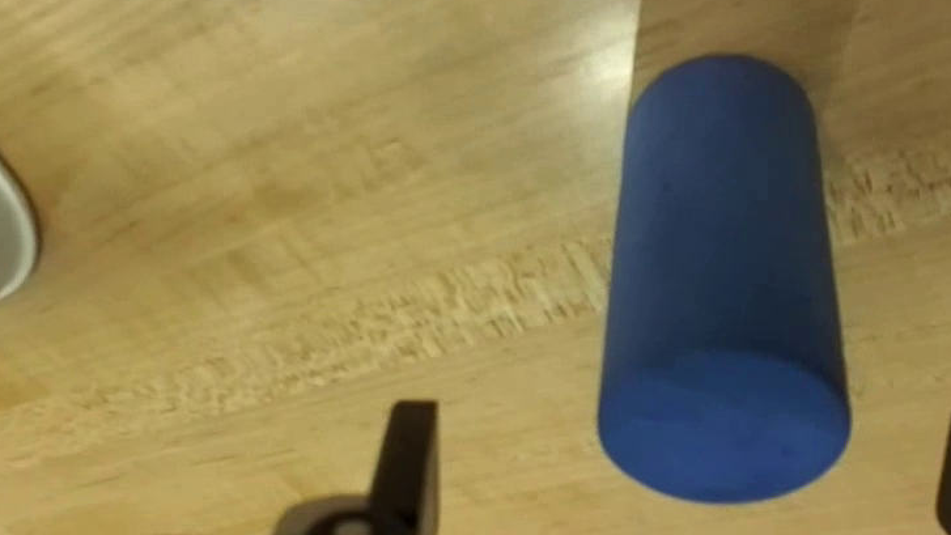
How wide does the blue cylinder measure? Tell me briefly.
About 3.4 cm, judging by the image.

